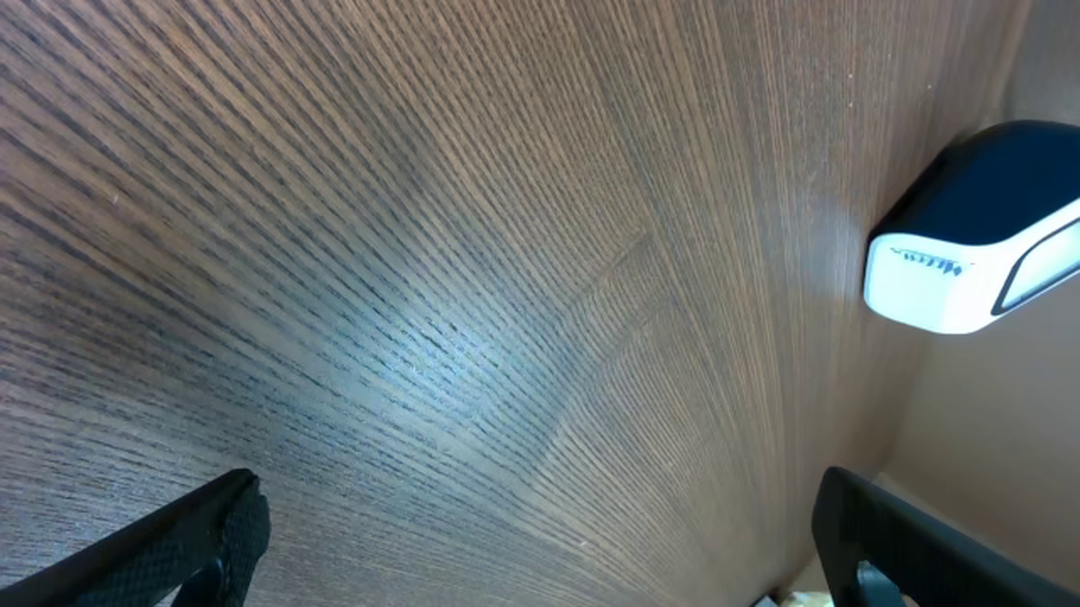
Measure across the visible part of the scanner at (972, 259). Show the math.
True size ≈ 11.1 cm
Edges: (972, 137), (972, 333)
Size in pixels = 333 − 137 = 196 px
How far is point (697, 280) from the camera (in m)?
0.209
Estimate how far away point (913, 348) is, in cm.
55.6
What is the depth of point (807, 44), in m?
0.181
